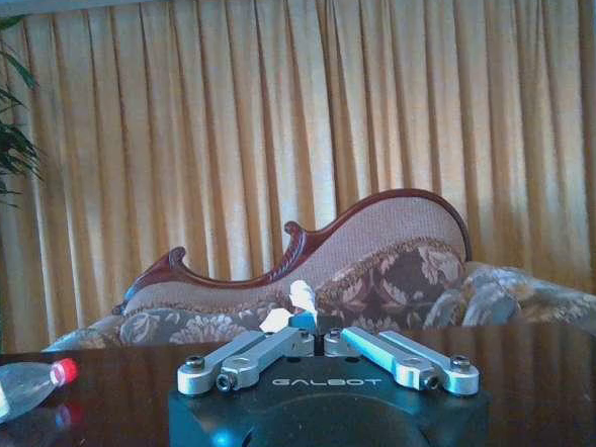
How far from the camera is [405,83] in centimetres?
239.9

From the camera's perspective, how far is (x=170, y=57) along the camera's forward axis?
2.416 metres

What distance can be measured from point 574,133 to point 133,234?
2.736 m

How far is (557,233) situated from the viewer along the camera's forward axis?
239.0 cm

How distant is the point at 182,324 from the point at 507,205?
197.7cm

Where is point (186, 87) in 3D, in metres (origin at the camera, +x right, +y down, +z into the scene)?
(-0.679, -0.831, 2.416)

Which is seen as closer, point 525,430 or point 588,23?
point 525,430

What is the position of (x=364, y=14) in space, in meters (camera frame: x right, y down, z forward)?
(0.400, -1.256, 2.391)

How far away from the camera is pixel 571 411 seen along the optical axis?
395 millimetres

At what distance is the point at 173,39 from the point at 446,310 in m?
2.198

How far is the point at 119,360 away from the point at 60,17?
8.599ft

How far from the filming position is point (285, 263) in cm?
188.1

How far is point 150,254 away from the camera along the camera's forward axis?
246.5cm

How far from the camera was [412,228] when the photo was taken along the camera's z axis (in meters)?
1.779

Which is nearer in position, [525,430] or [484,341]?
[525,430]

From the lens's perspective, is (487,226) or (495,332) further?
(487,226)

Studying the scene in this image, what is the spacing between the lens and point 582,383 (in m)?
0.447
